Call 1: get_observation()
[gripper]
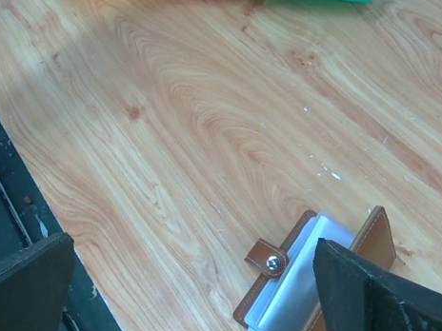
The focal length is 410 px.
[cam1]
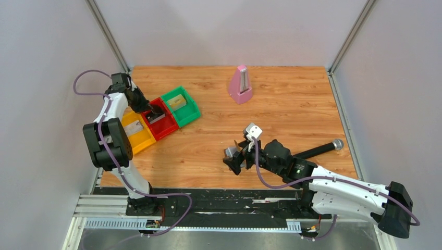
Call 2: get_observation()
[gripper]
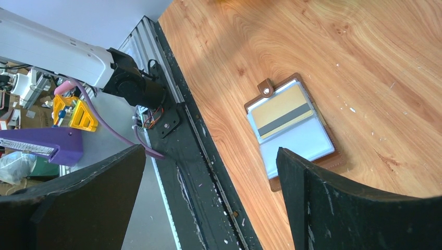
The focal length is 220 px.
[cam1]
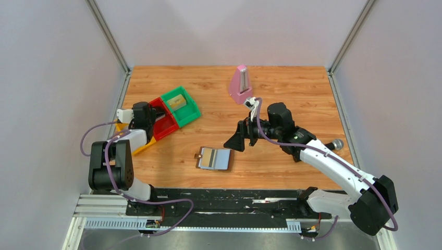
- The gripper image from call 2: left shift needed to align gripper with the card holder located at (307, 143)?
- nope
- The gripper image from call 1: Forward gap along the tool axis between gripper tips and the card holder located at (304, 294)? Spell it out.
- two inches
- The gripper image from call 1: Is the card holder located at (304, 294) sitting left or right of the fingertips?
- right
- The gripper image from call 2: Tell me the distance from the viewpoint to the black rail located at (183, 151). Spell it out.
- eighteen inches
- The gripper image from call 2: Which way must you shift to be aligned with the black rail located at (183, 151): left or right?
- left
